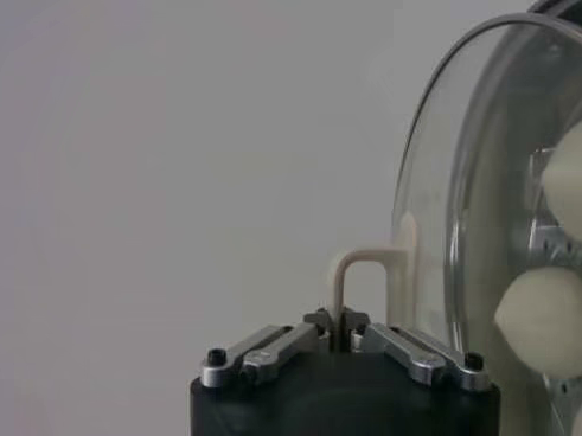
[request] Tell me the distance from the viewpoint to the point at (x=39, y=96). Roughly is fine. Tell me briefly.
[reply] Approximately 51 centimeters.
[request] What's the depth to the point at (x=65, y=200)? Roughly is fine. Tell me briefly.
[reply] Maybe 51 centimeters.
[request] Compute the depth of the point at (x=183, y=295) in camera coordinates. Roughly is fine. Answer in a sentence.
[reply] It's about 51 centimeters away.
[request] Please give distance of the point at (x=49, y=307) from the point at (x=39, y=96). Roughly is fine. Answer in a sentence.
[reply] I'd say 27 centimeters.
